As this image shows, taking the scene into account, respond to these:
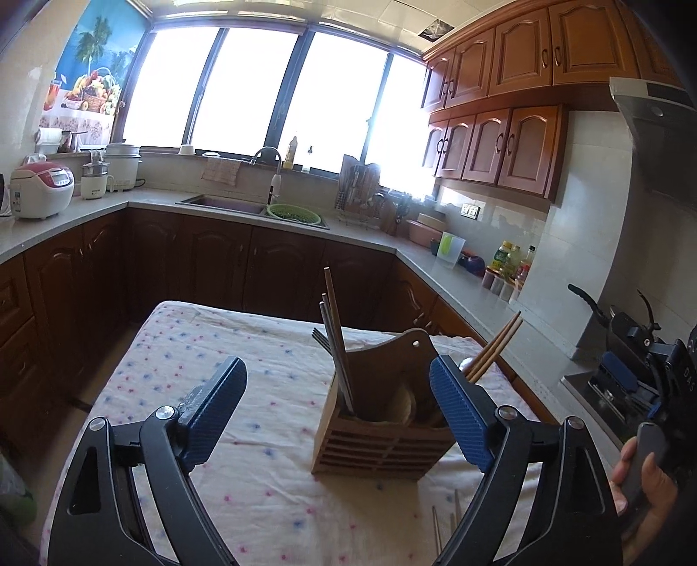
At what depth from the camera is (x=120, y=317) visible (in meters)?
1.15

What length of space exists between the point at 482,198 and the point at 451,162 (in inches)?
12.39

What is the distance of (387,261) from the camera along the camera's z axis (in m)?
1.36

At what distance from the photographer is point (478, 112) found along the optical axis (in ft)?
3.54

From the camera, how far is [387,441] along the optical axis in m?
0.23

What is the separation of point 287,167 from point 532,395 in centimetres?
170.7

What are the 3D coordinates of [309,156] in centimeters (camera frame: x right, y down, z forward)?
(-17.9, -91.2, 174.7)

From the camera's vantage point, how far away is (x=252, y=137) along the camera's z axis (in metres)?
1.65

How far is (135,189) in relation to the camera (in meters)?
1.31

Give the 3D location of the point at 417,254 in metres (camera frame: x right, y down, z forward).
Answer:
(0.422, -0.162, 1.340)

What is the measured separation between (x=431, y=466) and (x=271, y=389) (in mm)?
250

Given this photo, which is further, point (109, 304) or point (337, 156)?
point (337, 156)

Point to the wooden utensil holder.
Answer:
(384, 418)

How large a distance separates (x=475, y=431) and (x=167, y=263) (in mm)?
1442

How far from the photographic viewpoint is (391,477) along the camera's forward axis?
270 millimetres

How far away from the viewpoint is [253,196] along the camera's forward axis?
161.3cm

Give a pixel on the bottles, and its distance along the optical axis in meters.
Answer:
[502,257], 1.158 meters

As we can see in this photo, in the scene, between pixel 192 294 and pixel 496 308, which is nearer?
pixel 496 308

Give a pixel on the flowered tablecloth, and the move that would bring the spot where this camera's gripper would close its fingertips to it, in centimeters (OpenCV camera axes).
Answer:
(270,356), offset (-11.0, 8.6, 30.9)

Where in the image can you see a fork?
[320, 337]

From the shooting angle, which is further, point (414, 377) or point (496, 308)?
point (496, 308)
